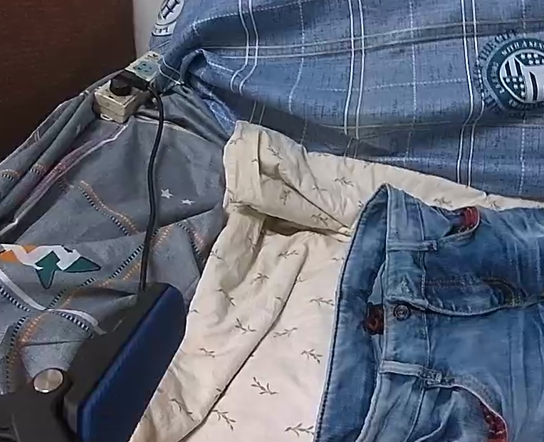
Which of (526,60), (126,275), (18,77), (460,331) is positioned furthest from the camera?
(18,77)

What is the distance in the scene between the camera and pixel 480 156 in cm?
52.4

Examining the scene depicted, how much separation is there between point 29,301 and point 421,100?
0.495 metres

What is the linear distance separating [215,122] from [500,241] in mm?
418

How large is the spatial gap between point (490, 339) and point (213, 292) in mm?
276

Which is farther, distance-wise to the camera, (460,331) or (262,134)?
(262,134)

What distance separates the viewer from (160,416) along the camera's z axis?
0.330 metres

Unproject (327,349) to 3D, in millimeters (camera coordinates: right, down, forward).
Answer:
(48, 120, 394)

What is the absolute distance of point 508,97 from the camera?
47.3 centimetres

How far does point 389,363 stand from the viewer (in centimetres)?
34.3

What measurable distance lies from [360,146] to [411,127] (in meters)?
0.075

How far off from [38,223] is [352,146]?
1.321 ft

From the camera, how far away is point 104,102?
1.977 feet

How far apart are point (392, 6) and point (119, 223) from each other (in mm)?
446

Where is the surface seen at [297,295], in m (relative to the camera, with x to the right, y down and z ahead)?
(0.027, 0.082, 0.482)

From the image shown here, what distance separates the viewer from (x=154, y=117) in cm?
60.8

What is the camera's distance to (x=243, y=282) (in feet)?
1.599

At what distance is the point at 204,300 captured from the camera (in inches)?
17.45

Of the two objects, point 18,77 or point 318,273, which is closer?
point 318,273

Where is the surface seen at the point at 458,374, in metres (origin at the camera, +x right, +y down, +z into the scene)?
(0.146, 0.132, 0.322)

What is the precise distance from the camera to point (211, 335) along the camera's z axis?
42.4 cm

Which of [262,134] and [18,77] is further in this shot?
[18,77]

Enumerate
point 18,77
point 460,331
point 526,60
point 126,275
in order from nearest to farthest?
1. point 460,331
2. point 126,275
3. point 526,60
4. point 18,77
